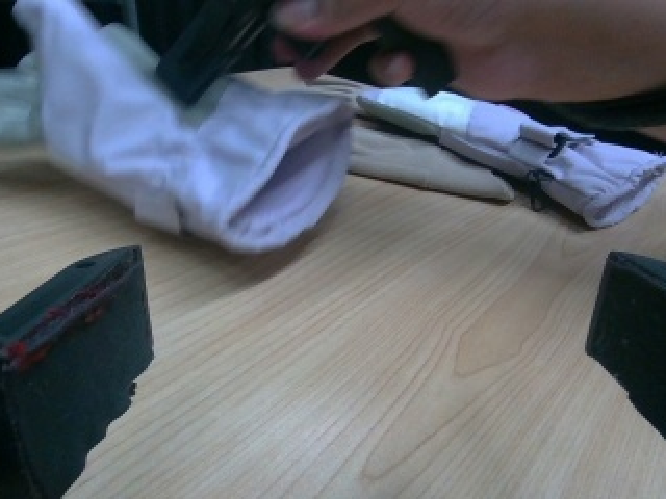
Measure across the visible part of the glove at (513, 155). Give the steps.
Physical size ≈ 23.2 cm
Edges: (362, 107), (647, 198)
Apparent size = √((647 − 362)² + (198 − 107)²) = 299 px
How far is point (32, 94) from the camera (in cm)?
25.8
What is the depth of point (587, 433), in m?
0.158
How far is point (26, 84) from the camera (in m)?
0.262
